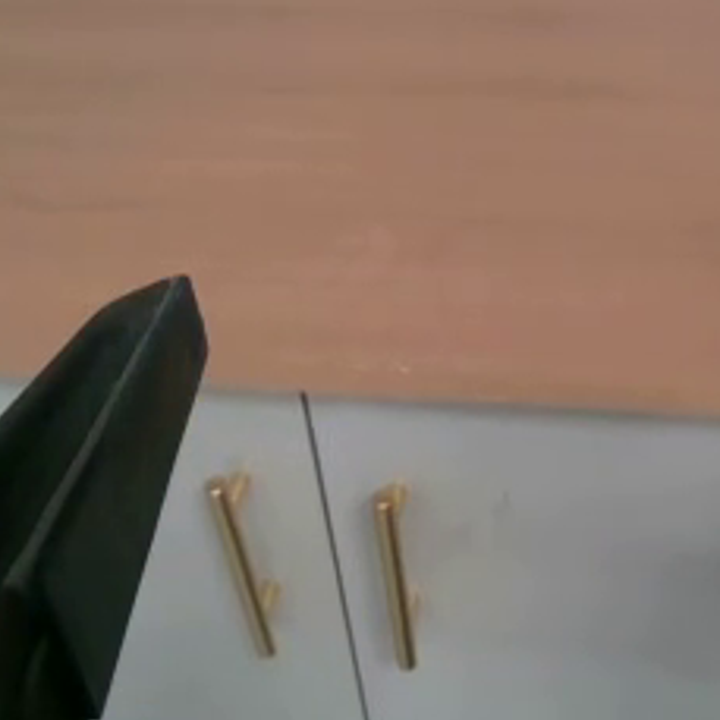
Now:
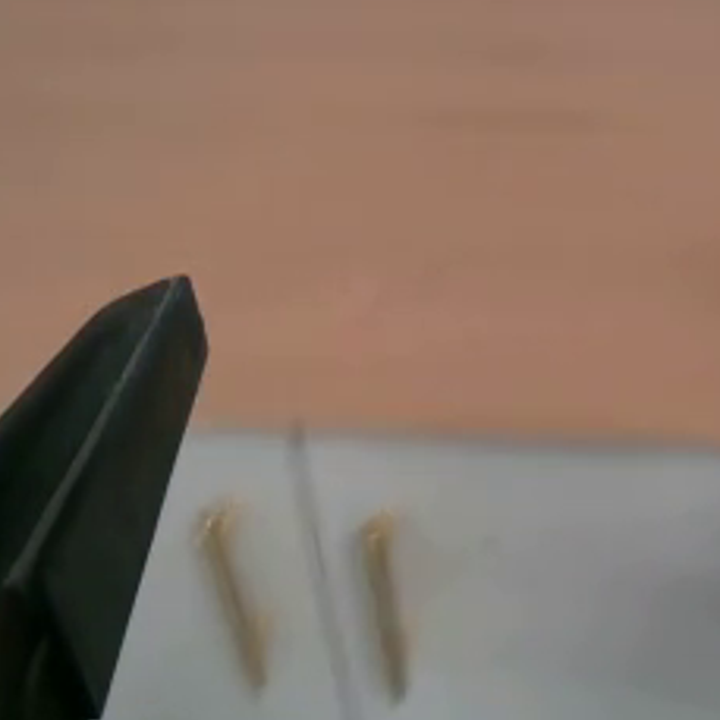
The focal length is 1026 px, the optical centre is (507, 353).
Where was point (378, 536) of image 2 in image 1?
[388, 505]
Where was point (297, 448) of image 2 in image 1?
[306, 413]
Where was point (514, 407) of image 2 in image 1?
[525, 376]
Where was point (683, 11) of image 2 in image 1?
out of view
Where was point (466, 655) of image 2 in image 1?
[475, 627]
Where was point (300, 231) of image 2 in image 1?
[313, 198]
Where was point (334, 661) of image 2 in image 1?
[343, 631]
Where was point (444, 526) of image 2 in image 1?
[454, 497]
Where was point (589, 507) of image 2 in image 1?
[600, 480]
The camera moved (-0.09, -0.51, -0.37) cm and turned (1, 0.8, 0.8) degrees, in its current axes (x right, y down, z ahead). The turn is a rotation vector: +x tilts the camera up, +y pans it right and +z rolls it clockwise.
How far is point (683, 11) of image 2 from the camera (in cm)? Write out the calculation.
In image 1: out of view, so can't triangulate
Depth by eye ≈ 74.9 cm
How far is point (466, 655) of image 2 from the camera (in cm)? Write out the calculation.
In image 1: (475, 627)
Lens distortion: small
Corrected for the turn = (475, 627) rotated by (-1, -0.8, -0.8) degrees = (464, 647)
Parallax in y = 647 − 655 = -8 px, too small to triangulate
Depth by eye ≈ 57.6 cm
